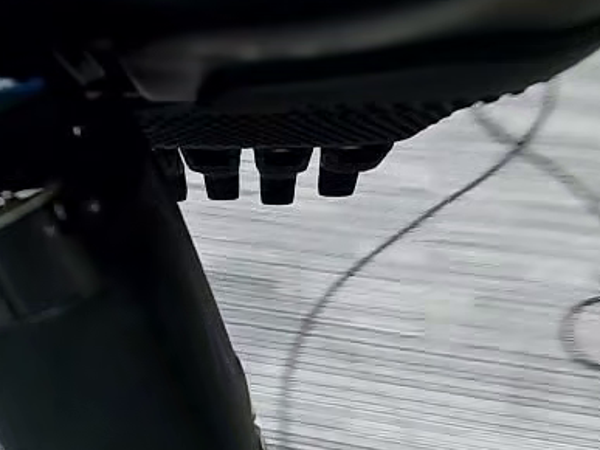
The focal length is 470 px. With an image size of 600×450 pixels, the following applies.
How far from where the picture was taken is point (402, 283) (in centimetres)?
67.2

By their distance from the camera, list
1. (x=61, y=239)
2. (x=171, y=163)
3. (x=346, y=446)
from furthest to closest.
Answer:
(x=346, y=446), (x=171, y=163), (x=61, y=239)

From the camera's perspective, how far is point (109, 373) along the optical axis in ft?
0.188

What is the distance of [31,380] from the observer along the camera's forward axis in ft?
0.181

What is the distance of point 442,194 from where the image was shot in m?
0.722

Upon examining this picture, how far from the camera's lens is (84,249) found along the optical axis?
52 mm

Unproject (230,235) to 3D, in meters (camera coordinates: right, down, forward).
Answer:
(-0.105, 0.015, 0.698)

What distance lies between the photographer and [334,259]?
0.685m

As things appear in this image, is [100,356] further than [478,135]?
No

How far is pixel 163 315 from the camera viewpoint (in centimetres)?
5.9

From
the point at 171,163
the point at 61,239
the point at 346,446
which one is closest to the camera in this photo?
the point at 61,239

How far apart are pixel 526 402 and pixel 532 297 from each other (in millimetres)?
141

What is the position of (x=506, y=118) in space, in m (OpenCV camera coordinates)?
(0.304, -0.153, 0.765)

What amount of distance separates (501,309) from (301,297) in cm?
27.0

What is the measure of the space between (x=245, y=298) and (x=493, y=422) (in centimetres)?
36.6

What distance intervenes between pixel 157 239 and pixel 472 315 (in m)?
0.659

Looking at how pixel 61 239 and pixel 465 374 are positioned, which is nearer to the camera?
pixel 61 239

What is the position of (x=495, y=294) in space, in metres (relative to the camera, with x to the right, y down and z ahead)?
(0.266, 0.097, 0.666)

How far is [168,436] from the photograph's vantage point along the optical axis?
64 millimetres

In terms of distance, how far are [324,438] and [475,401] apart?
0.203 meters

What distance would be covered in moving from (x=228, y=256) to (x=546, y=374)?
0.456 metres

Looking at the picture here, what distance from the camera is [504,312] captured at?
657 millimetres
